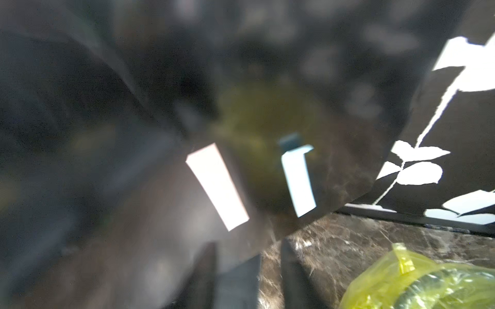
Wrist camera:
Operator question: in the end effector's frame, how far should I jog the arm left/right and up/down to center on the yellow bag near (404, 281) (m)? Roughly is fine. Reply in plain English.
In gripper coordinates, pointing the fingers straight at the yellow bag near (404, 281) calls for a shift of 0.16 meters right and 0.10 meters down.
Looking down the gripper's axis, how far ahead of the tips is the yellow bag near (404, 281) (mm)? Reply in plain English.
In the pointing direction, the distance still to close between the jaws and the yellow bag near (404, 281) is 36 millimeters.
